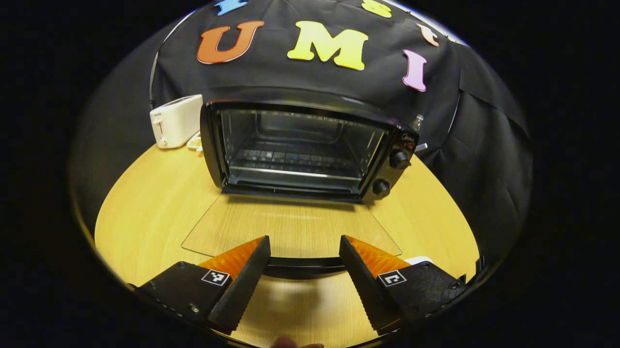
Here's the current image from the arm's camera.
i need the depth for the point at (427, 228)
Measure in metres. about 0.258m
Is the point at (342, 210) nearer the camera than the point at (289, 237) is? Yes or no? no
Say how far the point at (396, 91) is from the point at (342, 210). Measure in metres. about 0.719m
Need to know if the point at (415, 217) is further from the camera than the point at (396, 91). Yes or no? no
